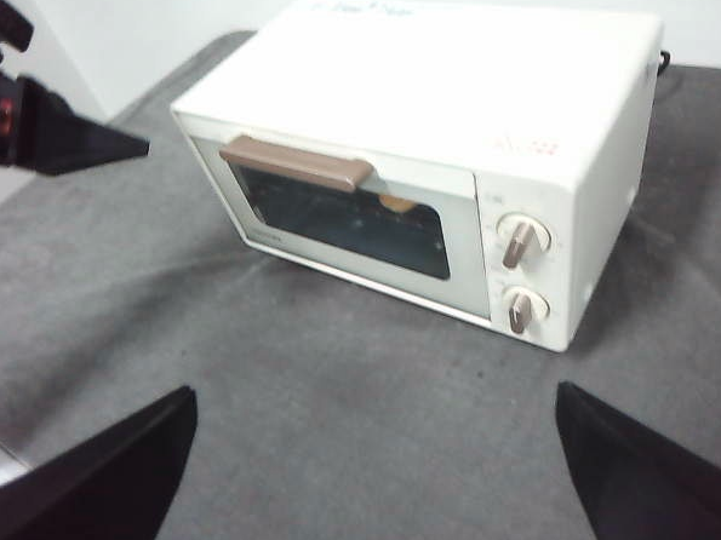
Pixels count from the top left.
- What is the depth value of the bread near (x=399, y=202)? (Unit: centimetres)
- 42.5 centimetres.
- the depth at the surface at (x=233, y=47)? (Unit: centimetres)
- 106.1 centimetres.
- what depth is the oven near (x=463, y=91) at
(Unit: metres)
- 0.407 metres.
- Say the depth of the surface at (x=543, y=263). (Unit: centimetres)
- 37.6 centimetres.
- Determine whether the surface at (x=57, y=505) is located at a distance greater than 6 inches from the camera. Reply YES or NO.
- NO.
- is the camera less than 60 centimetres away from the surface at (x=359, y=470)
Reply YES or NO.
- YES.
